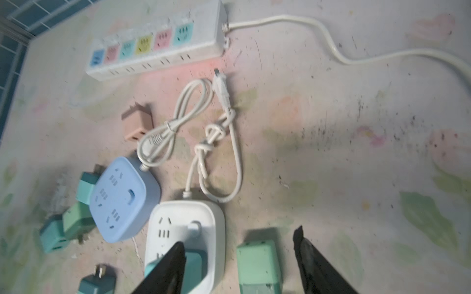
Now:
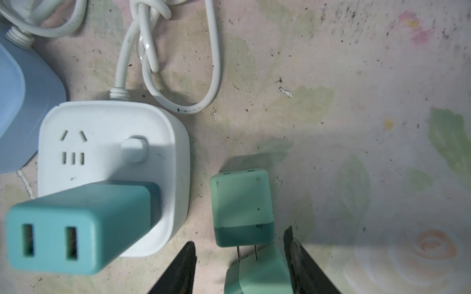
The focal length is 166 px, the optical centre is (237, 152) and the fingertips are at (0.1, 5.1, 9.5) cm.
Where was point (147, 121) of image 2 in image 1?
[201, 212]
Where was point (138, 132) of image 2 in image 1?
[196, 219]
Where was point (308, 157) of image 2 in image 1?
[305, 231]
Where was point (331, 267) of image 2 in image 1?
out of view
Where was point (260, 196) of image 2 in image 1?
[267, 263]
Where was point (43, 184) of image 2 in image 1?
[148, 249]
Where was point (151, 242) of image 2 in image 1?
[202, 291]
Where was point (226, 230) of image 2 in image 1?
[246, 286]
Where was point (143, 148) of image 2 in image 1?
[198, 229]
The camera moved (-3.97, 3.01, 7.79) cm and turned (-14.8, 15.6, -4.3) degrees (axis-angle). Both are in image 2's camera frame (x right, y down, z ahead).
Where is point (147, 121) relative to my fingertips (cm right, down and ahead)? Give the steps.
In image 1: (201, 212)
Lens distortion: small, but non-square pixels can throw off triangulation
Depth by eye ~ 11.0 cm
Right of the camera ~ -6.0 cm
Down from the camera ~ -1.9 cm
From the fingertips = (right, down, depth) - fingertips = (-6.0, -1.9, 11.0) - (0.1, 5.1, 9.5) = (-6.1, -7.0, 1.5) cm
Between the fingers? no
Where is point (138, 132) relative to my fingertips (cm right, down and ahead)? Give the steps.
In image 1: (196, 219)
Lens distortion: small, but non-square pixels can throw off triangulation
Depth by eye ~ 11.1 cm
Right of the camera = (x - centre x) * depth / focal length = (138 - 237) * 11.1 / 166 = -6.6 cm
Down from the camera = (y - centre y) * depth / focal length = (132 - 152) * 11.1 / 166 = -1.3 cm
From the fingertips = (right, down, depth) - fingertips = (-6.6, -1.3, 11.1) - (0.1, 5.1, 9.5) = (-6.7, -6.4, 1.6) cm
Between the fingers? no
